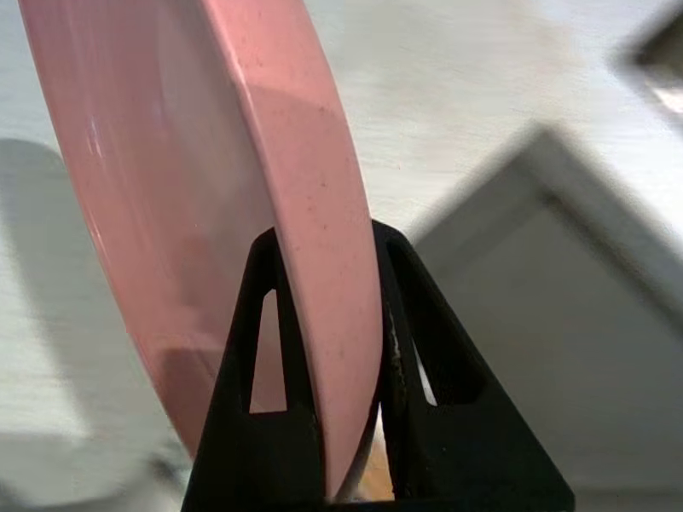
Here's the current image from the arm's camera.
hey which is further back, point (x=141, y=260) or the pink plate located at (x=188, y=164)
Answer: Point (x=141, y=260).
What's the depth of point (x=71, y=216) in this frame (inches)?
Answer: Roughly 11.2 in.
Please tell me the depth of point (x=118, y=206) as seen from the camera. Give it in inches.
Answer: It's roughly 8.6 in from the lens.
How much distance separates the camera from point (x=176, y=378) (inches)?
Answer: Roughly 8.2 in.
How far is point (x=148, y=135) from me, looking through this camera (inches)?
Answer: 7.7 in from the camera.
If I'm looking through this camera, how far away is point (x=73, y=112) (inches)?
Answer: Maybe 8.5 in.
From this vantage point, how far off is point (x=129, y=69) (inches)?
Answer: Around 7.4 in.
